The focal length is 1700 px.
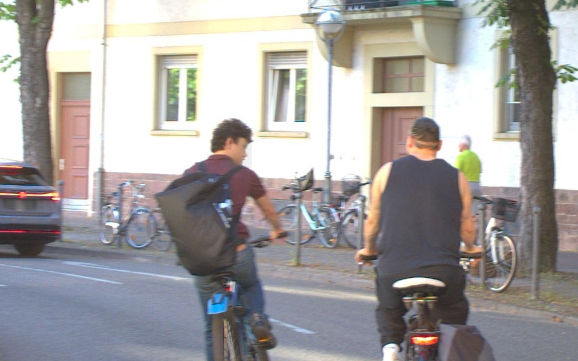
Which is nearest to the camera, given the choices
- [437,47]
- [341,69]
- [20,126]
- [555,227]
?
[555,227]

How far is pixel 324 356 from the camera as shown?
1349 centimetres

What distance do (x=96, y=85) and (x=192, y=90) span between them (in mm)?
3967

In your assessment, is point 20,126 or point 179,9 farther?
point 20,126

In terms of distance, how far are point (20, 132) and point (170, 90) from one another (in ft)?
14.3

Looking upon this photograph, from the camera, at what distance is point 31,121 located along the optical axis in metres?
37.1

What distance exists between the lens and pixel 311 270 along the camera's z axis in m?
23.0

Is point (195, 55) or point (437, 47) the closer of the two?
point (437, 47)

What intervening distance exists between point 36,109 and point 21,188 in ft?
20.7

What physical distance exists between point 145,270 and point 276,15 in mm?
10926

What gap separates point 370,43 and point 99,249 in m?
6.61

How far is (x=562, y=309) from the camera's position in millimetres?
17861

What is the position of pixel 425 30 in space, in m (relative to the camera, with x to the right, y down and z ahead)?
(2.39, -2.60, 29.73)

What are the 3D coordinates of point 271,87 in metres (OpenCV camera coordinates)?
(-0.33, -1.78, 32.79)

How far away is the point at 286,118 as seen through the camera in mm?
32760

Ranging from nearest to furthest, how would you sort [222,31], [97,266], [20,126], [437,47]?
[97,266] → [437,47] → [222,31] → [20,126]

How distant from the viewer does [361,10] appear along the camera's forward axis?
29521 millimetres

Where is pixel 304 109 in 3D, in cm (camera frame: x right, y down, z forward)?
(30, -135, 3230)

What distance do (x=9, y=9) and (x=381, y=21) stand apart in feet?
23.3

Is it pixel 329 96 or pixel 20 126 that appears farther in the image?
pixel 20 126

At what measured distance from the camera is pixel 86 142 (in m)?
37.2

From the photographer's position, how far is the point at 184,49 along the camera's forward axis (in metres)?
34.5

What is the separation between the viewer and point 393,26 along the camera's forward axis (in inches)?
1195
